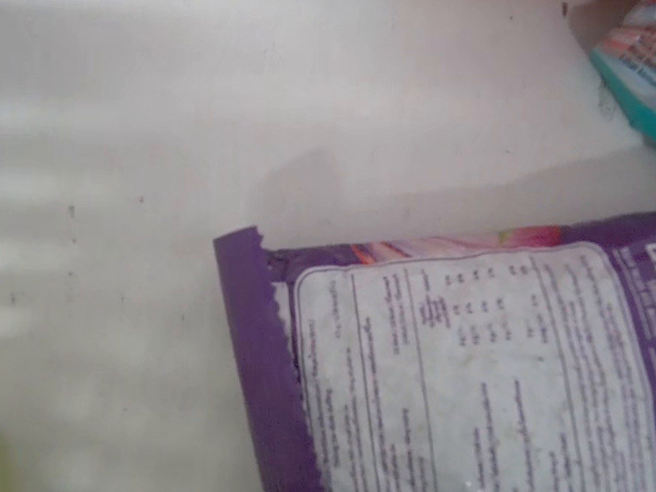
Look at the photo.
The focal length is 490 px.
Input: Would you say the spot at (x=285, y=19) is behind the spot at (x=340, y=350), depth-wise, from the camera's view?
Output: yes
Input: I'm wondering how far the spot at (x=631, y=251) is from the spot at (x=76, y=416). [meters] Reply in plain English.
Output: About 0.121 m apart.
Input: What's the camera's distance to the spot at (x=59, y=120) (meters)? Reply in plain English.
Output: Roughly 0.107 m.
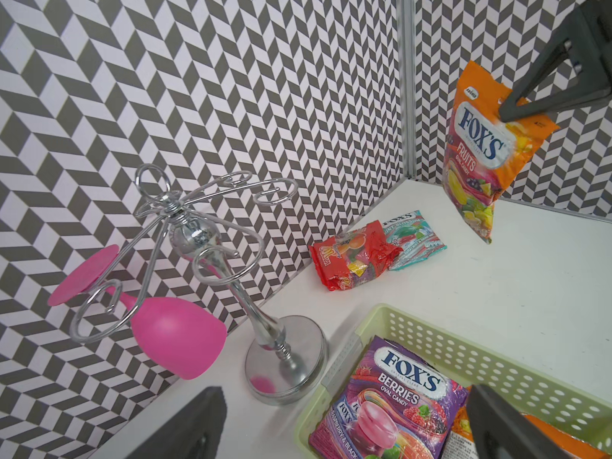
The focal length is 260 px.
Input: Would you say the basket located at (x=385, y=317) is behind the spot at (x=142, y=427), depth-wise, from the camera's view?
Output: yes
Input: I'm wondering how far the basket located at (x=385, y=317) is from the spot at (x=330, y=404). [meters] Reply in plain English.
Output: About 0.141 m apart.
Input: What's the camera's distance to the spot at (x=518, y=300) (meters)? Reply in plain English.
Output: Roughly 0.401 m.
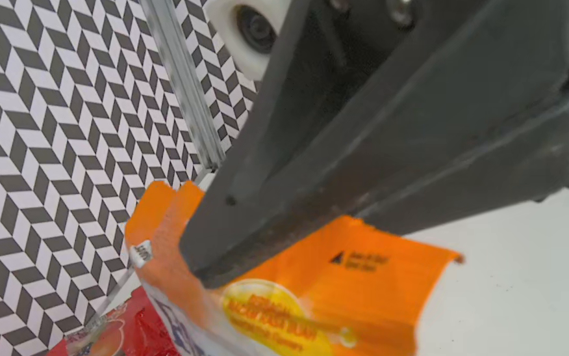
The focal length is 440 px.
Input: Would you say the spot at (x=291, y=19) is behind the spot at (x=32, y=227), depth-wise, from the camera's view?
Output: no
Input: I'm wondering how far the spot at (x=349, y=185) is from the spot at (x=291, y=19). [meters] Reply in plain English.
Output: About 0.047 m apart.
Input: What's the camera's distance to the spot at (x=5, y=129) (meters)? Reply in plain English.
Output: Roughly 0.452 m.
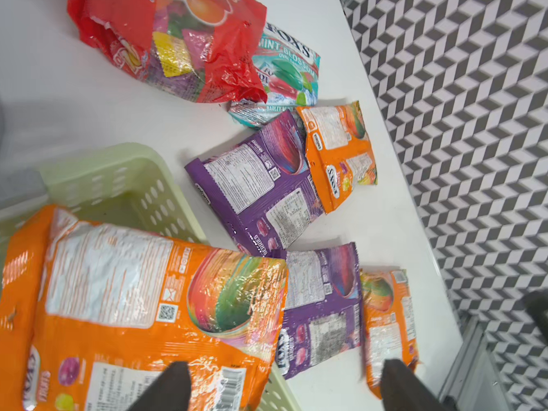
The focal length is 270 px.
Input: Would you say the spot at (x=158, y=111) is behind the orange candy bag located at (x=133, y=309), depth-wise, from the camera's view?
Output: yes
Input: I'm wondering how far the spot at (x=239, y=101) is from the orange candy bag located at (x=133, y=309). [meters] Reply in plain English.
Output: About 0.257 m apart.
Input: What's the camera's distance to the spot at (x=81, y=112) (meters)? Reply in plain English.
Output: Roughly 0.249 m.
